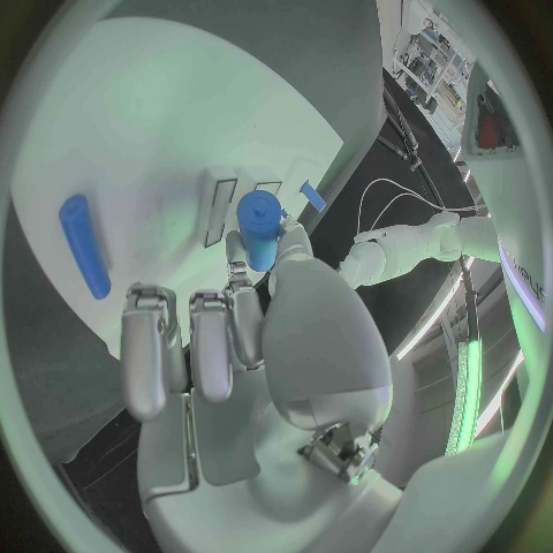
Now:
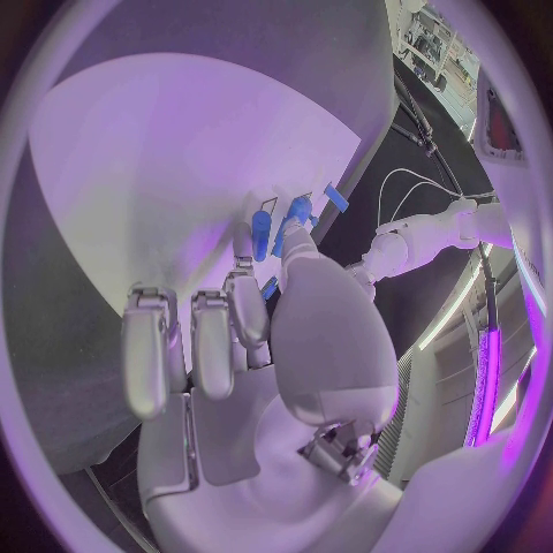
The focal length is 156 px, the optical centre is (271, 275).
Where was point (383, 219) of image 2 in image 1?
[362, 227]
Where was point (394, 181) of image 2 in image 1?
[376, 190]
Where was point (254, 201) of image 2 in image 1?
[209, 180]
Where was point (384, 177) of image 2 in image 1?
[366, 186]
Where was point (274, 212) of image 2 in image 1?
[235, 195]
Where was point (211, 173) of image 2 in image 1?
[157, 141]
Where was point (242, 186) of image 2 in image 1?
[197, 161]
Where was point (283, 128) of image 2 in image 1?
[248, 103]
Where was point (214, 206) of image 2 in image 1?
[163, 181]
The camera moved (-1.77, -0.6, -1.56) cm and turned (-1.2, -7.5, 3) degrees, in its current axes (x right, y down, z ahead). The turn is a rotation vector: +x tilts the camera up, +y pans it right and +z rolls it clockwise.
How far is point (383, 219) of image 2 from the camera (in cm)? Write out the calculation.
Match in image 1: (362, 227)
Lens distortion: too large to triangulate
Estimated depth ~ 59.9 cm
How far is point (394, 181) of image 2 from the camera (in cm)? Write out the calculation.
Match in image 1: (376, 190)
Lens distortion: too large to triangulate
Estimated depth ~ 50.5 cm
